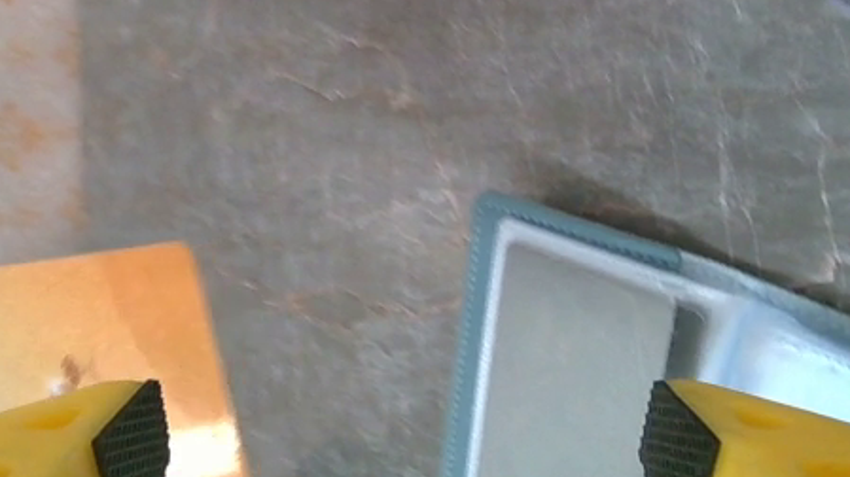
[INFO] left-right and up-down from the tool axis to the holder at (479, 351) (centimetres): right: 2.2, down: 7.4
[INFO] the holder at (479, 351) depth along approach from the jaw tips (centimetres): 9.3
